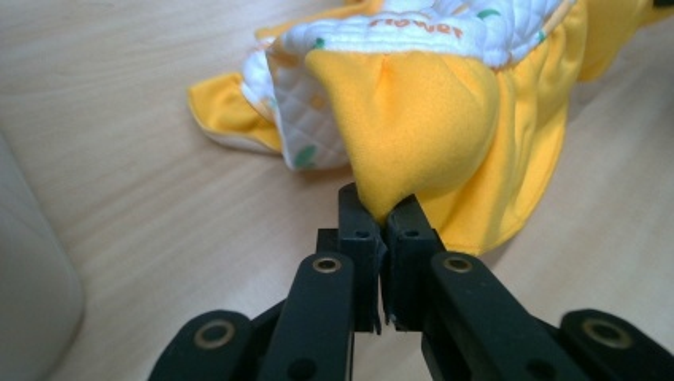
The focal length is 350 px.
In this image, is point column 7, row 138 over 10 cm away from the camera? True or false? true
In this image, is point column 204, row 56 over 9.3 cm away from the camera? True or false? true
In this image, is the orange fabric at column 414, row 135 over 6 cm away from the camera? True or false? true
